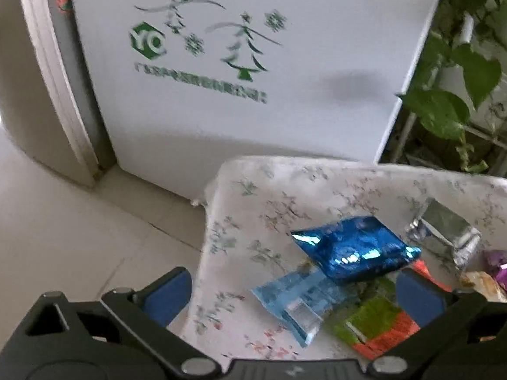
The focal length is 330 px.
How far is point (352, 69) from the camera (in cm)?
32.4
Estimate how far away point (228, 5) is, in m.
0.310
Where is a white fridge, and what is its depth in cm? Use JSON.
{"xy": [236, 28], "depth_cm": 33.0}
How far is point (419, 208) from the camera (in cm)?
38.2
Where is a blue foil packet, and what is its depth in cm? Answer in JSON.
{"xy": [357, 248], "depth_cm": 26.4}
